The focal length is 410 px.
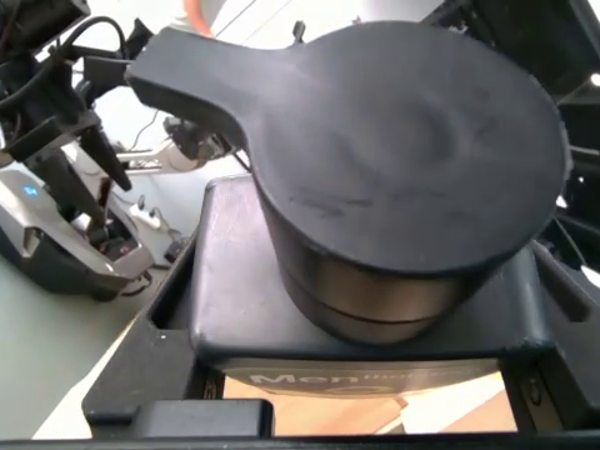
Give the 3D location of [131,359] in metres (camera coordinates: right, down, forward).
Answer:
(-0.032, 0.026, 0.079)

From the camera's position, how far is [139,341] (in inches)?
3.22

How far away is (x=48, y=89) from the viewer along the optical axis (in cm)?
36.3

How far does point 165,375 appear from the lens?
0.075 m

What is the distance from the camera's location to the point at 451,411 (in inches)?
28.57

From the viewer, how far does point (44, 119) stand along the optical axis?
1.178 ft

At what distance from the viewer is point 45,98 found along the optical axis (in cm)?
36.2

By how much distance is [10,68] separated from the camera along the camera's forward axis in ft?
1.174

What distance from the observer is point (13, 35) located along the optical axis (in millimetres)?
356

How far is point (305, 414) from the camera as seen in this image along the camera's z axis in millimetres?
726
